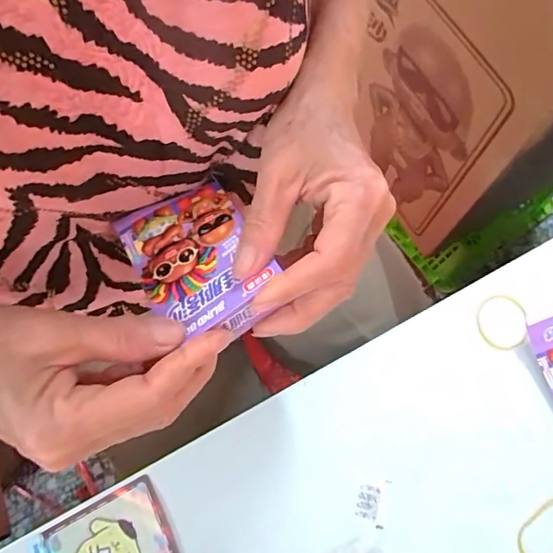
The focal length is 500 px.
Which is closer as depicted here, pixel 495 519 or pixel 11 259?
pixel 11 259

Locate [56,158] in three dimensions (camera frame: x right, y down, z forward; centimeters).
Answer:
(-9.9, -5.4, 22.5)

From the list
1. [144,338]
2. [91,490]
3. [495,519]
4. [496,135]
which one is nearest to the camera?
[144,338]

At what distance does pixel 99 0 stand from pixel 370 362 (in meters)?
0.308

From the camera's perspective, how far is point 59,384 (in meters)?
0.220

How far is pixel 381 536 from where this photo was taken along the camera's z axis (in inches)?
14.02

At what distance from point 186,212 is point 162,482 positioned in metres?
0.205

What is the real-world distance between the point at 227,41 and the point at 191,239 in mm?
107

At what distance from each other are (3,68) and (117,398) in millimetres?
140

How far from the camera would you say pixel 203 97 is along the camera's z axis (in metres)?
0.226

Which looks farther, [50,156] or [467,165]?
[467,165]

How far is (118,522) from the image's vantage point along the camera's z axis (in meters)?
0.364

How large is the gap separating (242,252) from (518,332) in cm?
25.7

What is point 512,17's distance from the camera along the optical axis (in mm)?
448

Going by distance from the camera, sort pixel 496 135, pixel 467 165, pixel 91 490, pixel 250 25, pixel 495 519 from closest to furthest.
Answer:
1. pixel 250 25
2. pixel 495 519
3. pixel 496 135
4. pixel 467 165
5. pixel 91 490

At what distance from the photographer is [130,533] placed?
0.362 metres

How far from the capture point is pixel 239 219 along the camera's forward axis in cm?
27.0

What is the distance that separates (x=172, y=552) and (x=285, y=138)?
0.950ft

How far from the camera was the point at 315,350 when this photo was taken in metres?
0.535

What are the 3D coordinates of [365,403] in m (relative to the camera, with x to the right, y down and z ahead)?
(0.068, 0.096, 0.385)

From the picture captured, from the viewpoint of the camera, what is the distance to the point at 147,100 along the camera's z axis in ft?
0.734

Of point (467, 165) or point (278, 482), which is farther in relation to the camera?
point (467, 165)

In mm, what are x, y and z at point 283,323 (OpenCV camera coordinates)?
(4, 23, 253)
